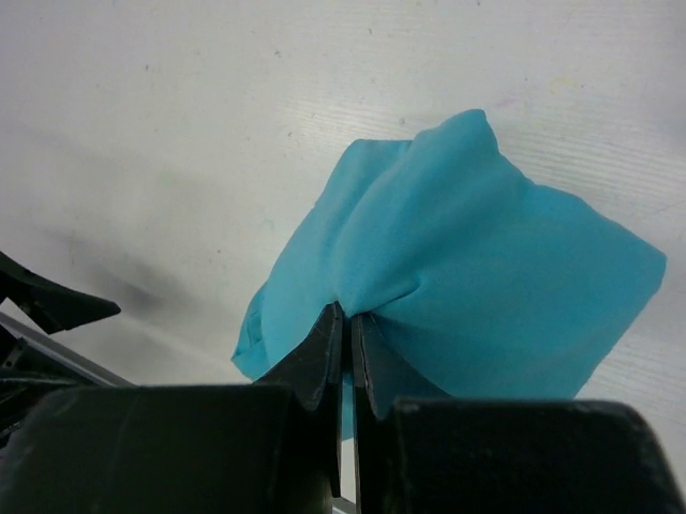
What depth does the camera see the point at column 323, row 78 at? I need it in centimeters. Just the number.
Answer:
34.9
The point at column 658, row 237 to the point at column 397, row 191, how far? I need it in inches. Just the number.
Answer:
8.1
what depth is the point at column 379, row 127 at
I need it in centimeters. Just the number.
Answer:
33.3
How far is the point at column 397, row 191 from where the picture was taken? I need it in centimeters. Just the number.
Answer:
16.2
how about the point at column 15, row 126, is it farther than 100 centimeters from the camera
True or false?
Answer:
false
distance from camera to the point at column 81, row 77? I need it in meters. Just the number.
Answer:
0.471
